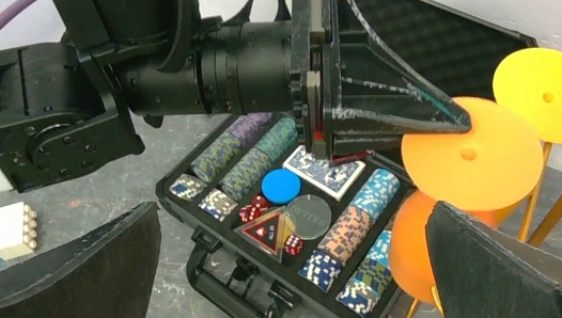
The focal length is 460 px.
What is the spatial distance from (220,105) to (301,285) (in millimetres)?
303

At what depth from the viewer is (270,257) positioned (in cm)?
54.7

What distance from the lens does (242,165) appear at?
609 mm

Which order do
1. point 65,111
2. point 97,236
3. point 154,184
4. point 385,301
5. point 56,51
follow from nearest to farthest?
point 97,236, point 65,111, point 56,51, point 385,301, point 154,184

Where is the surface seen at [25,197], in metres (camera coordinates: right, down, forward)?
(-0.370, 0.057, 0.679)

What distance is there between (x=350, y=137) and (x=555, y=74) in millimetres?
152

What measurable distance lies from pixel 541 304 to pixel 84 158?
9.92 inches

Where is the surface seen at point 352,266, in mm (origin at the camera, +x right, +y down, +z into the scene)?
(82, 124, 530)

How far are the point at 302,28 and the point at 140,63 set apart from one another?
0.315ft

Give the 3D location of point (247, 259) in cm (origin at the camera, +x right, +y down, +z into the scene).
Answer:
(-3.9, 11.9, 54.8)

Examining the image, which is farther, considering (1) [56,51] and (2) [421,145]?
(1) [56,51]

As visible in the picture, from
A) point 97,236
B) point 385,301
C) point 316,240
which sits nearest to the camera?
point 97,236

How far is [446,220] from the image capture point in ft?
0.422

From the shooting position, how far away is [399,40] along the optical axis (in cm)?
59.5

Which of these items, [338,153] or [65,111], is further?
[338,153]

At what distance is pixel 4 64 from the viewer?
0.272 m

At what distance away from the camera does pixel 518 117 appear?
0.858ft

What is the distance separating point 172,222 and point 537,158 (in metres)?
0.497

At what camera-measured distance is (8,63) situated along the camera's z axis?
273 millimetres

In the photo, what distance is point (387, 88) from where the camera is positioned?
266 millimetres

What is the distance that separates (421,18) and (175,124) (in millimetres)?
403

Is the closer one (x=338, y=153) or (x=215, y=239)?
(x=338, y=153)

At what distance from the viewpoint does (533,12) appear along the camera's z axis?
1.779ft
